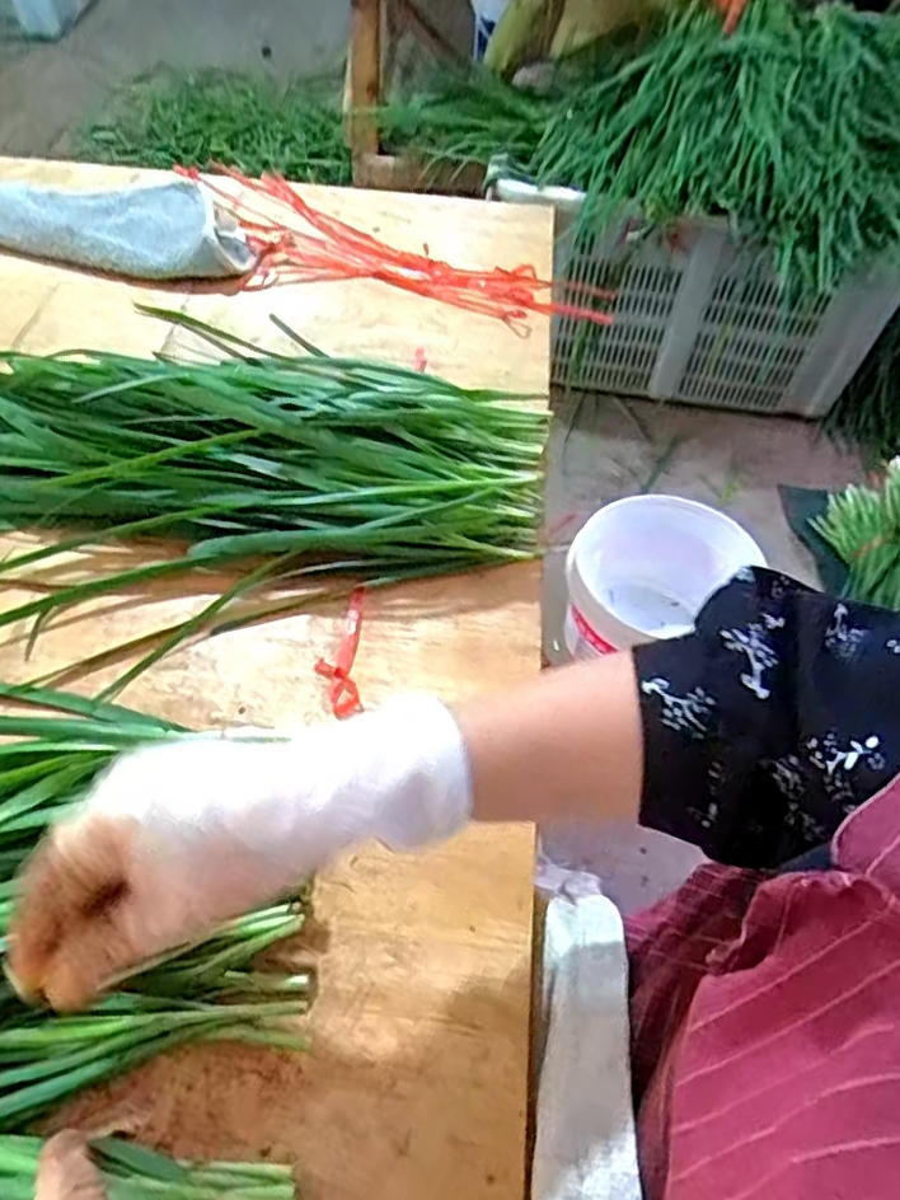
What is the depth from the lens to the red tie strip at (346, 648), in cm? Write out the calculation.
Edges: (354, 590), (350, 716)
True size parallel to the image plane ~ 7.3 cm
Size in the image = sqrt((354 - 350)**2 + (716 - 590)**2) = 126 px
Focal length ~ 780 px
Depth = focal length * true size / size in the image = 780 * 7.3 / 126 = 45.2 cm
